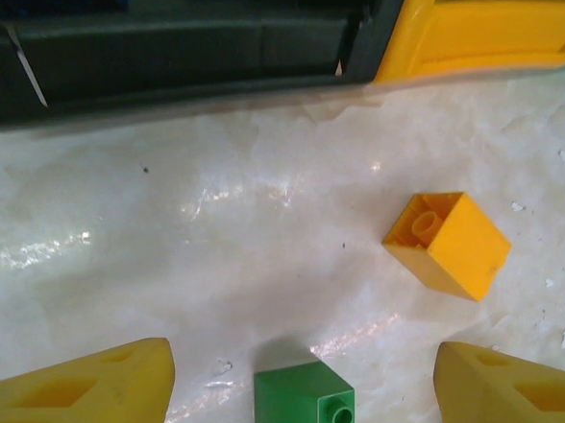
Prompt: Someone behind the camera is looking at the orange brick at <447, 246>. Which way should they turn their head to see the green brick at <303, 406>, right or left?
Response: left

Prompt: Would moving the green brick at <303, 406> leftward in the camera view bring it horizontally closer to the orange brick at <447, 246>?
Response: no

